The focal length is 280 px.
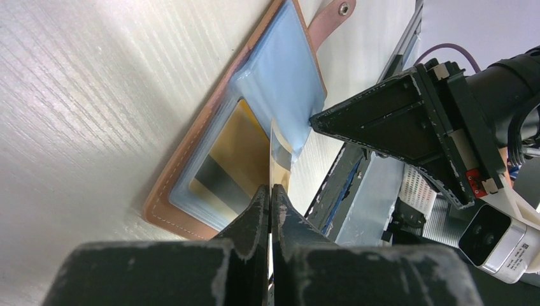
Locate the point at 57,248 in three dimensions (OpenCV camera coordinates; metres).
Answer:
(-0.074, 0.033, 0.093)

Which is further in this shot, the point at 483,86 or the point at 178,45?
the point at 483,86

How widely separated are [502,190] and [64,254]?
23.3 cm

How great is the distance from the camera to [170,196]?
119mm

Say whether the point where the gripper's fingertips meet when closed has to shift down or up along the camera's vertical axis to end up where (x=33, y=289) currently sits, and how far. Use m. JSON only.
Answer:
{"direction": "down", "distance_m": 0.026}

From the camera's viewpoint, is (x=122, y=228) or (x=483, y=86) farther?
(x=483, y=86)

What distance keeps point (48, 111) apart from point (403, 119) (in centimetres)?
19.4

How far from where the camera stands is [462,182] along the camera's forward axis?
0.179 metres

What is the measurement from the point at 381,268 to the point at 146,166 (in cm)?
10.7

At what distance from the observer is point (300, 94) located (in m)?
0.195

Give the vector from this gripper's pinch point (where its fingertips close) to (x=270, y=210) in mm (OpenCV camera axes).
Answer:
(0, 3, -43)

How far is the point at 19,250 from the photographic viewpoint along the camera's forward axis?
8.5 centimetres

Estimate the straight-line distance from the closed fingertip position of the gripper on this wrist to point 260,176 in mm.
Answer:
19

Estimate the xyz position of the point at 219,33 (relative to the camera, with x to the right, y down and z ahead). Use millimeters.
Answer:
(-27, -58, 133)

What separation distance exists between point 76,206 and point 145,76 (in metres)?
0.054

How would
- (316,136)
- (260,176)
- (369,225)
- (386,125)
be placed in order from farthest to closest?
(369,225), (316,136), (386,125), (260,176)

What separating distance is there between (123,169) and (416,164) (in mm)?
178

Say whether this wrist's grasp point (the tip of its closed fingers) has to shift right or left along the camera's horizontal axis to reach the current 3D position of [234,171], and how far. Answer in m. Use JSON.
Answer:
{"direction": "left", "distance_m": 0.019}

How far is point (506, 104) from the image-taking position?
0.174 m

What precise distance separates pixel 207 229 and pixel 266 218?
2.40 inches

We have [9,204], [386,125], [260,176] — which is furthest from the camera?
[386,125]

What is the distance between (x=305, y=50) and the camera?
0.189 metres

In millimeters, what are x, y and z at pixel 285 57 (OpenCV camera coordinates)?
(7, -60, 170)

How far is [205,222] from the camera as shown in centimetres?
14.0

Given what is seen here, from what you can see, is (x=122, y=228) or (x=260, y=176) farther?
(x=260, y=176)

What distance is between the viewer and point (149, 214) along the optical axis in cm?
11.5

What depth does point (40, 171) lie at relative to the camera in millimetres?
85
